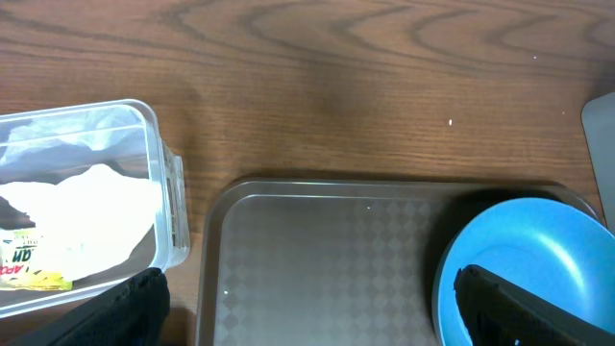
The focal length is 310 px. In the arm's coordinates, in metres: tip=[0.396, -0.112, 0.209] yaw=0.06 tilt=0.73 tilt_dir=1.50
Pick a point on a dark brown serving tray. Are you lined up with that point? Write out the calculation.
Dark brown serving tray: at (323, 253)
Where the gripper would land, going straight down: (282, 267)
Error right in the picture ≈ 0.039 m
Error up in the picture ≈ 0.014 m
Picture right, in the arm's axes = (cos(yaw), sin(yaw)) = (cos(0.06), sin(0.06)) = (0.998, 0.060)
Picture up, in the arm's axes = (-sin(yaw), cos(yaw)) = (-0.060, 0.998)
Move = error right * picture right + error up * picture up = 0.039 * (0.998, 0.060) + 0.014 * (-0.060, 0.998) = (0.038, 0.016) m
New position = tip + move = (0.396, -0.112) + (0.038, 0.016) = (0.434, -0.096) m
Distance to move = sqrt(0.038^2 + 0.016^2) = 0.041 m
Lined up (within 0.02 m)? 0.041 >= 0.02, so no
